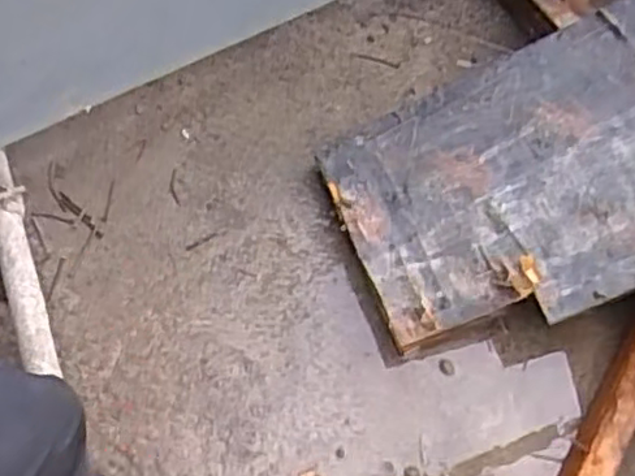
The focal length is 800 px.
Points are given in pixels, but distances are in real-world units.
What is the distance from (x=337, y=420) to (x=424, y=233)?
12.14 inches

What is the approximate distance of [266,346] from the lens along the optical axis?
1218 mm

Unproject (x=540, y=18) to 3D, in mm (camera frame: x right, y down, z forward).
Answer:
(378, -375, 1387)

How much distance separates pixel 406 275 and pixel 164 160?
0.46 m

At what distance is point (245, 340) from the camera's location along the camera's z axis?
1.22m

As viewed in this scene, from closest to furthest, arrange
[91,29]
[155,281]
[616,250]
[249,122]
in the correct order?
[91,29]
[616,250]
[155,281]
[249,122]

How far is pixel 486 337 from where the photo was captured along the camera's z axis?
1.23 metres

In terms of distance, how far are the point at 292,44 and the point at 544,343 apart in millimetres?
665

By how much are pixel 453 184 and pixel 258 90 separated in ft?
1.30

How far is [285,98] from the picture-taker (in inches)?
55.08

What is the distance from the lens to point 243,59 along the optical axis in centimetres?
140.7

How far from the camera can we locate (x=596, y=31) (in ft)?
3.83

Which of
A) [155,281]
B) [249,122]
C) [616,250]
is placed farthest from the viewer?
[249,122]

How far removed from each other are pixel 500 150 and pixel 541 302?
23.5 cm

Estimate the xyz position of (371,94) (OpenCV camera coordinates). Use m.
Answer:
(0.094, -0.256, 1.421)

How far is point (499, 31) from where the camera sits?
142.9 centimetres

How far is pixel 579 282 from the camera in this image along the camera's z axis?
1.14 metres

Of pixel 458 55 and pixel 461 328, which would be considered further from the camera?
pixel 458 55

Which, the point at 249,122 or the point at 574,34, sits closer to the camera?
the point at 574,34

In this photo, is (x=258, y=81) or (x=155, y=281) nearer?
(x=155, y=281)

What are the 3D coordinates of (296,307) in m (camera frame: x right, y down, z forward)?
(-0.035, 0.108, 1.252)

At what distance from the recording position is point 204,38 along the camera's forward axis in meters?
1.23

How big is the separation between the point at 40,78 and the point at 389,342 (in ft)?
2.10
